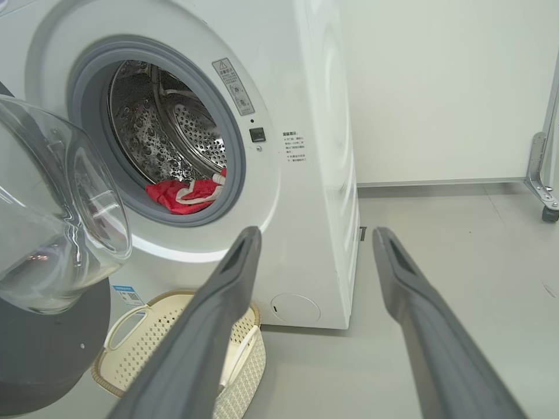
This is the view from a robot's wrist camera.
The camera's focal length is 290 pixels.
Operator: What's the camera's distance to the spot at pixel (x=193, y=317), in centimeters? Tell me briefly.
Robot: The spot at pixel (x=193, y=317) has a depth from the camera of 7.2cm.
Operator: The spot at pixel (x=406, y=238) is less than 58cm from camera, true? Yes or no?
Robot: no
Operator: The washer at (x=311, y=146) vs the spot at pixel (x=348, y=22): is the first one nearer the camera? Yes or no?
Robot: yes
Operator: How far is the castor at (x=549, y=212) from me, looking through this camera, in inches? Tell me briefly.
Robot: From the lens, the castor at (x=549, y=212) is about 26.8in away.
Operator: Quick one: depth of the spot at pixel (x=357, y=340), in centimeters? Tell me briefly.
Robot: The z-distance from the camera to the spot at pixel (x=357, y=340) is 54.8cm.
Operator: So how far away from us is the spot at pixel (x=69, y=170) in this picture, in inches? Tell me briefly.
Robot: The spot at pixel (x=69, y=170) has a depth from the camera of 14.4in.
